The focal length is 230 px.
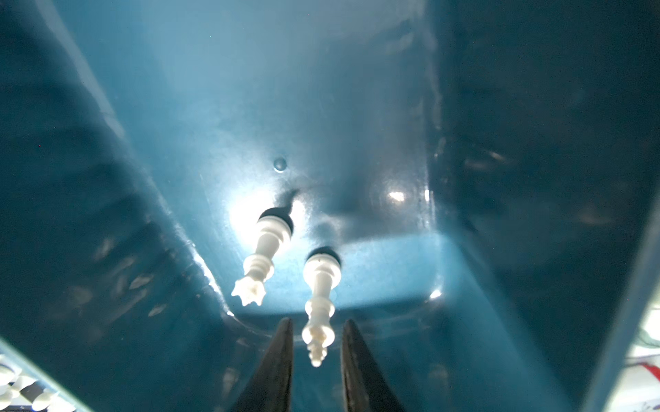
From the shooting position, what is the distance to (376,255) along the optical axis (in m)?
0.121

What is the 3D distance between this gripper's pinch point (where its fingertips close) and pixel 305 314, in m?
0.053

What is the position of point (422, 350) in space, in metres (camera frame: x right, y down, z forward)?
(0.056, 0.075, 0.123)

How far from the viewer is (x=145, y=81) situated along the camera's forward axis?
9.3cm

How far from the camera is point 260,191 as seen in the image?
110mm

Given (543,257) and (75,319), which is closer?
(543,257)

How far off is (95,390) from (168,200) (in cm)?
7.3

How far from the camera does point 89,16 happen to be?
84mm

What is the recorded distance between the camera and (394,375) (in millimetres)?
121

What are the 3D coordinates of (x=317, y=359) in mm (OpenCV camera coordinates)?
(0, 55, 86)

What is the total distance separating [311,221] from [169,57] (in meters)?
0.086

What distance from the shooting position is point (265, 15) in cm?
8.1

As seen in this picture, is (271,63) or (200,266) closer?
(271,63)

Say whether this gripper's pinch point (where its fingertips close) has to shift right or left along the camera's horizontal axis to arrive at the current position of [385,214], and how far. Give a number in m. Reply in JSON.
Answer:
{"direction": "right", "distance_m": 0.033}

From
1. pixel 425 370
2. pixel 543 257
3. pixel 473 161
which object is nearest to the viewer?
pixel 543 257

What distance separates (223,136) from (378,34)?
0.071 metres

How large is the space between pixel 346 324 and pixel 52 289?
0.340 feet

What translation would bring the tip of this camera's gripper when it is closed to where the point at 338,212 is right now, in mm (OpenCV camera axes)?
(10, -45, 17)

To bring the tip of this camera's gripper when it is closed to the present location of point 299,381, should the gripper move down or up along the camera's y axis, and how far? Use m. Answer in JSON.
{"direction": "down", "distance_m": 0.046}

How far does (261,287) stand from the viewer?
0.087m

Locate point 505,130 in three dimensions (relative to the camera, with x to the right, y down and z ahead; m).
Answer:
(0.052, -0.018, 0.064)

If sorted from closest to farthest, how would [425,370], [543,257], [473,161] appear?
[543,257] → [473,161] → [425,370]

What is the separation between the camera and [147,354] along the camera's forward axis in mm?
103

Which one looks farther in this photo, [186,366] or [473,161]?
[186,366]

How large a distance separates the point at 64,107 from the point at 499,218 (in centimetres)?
16.4

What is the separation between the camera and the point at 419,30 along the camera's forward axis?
0.079 m

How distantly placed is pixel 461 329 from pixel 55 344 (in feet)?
0.539
